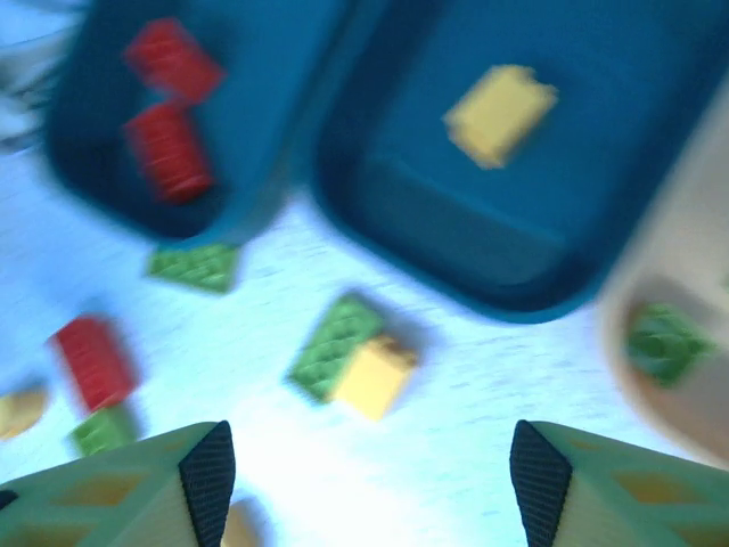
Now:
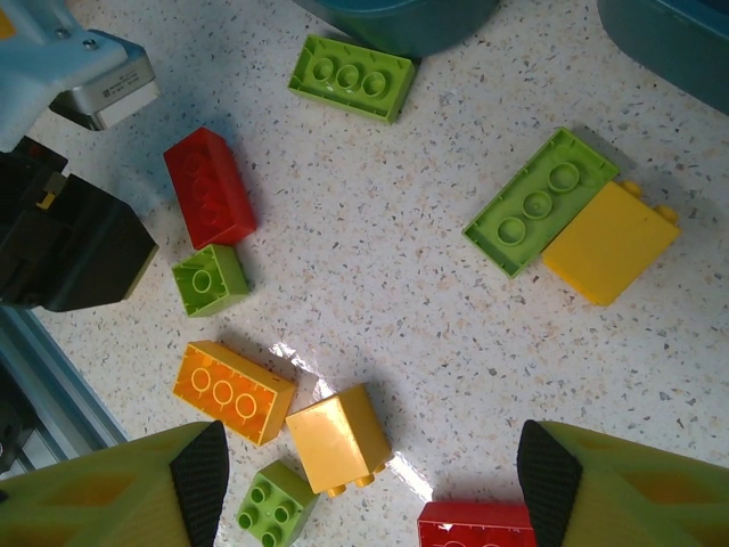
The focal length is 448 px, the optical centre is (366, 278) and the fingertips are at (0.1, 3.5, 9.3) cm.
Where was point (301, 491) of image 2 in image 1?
out of view
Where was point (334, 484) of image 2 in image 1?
out of view
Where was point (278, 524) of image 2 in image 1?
out of view
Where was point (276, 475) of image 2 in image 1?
out of view
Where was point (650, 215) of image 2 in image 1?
[397, 358]
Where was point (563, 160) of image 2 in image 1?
[345, 316]
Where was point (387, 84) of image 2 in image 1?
[219, 265]
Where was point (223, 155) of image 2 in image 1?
[96, 336]
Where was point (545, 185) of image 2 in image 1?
[337, 336]
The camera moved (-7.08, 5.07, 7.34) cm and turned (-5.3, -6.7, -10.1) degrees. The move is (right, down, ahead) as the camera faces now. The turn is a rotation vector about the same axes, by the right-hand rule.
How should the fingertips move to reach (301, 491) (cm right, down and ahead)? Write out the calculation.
Same point in image 1: out of view, so can't triangulate
Estimated depth ≈ 23.4 cm
Right of the camera ≈ -3.4 cm
Down from the camera ≈ 11.3 cm
From the fingertips = (right, down, depth) − fingertips = (-3.4, 11.3, 23.4) − (0.1, 3.5, 9.3) = (-3.5, 7.8, 14.1) cm
Between the fingers? no
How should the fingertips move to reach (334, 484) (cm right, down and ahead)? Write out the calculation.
Same point in image 1: out of view, so can't triangulate
Estimated depth ≈ 20.5 cm
Right of the camera = (x − centre x) × depth / focal length = (334 − 366) × 20.5 / 448 = -1.5 cm
Down from the camera = (y − centre y) × depth / focal length = (484 − 278) × 20.5 / 448 = 9.4 cm
From the fingertips = (right, down, depth) − fingertips = (-1.5, 9.4, 20.5) − (0.1, 3.5, 9.3) = (-1.6, 5.9, 11.2) cm
Between the fingers? no
